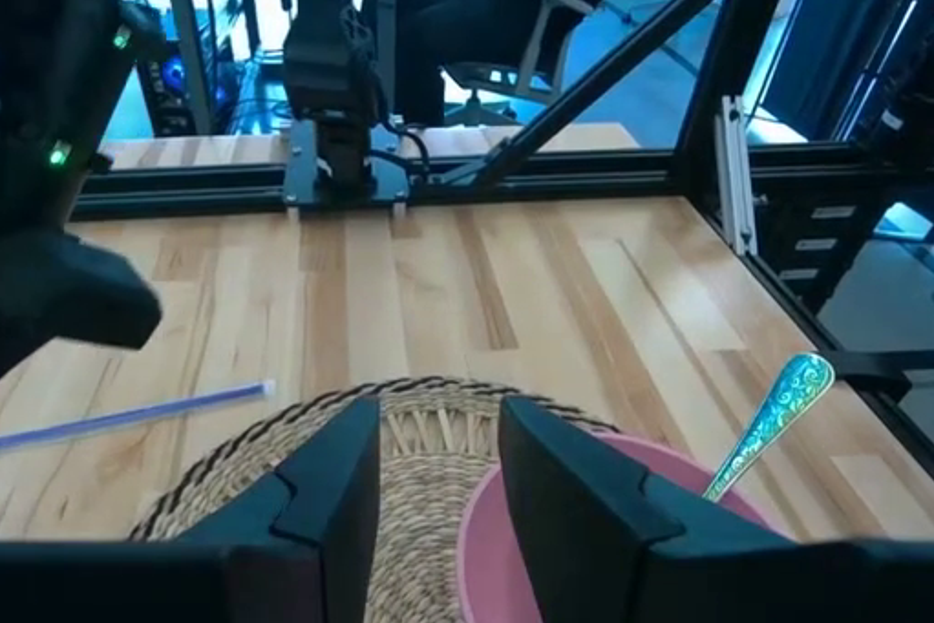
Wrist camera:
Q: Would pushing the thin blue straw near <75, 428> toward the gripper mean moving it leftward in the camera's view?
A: No
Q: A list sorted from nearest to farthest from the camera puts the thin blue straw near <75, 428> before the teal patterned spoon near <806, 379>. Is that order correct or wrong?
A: Wrong
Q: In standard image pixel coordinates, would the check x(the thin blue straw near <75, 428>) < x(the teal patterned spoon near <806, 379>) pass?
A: Yes
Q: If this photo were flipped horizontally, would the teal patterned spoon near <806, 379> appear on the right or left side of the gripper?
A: Left
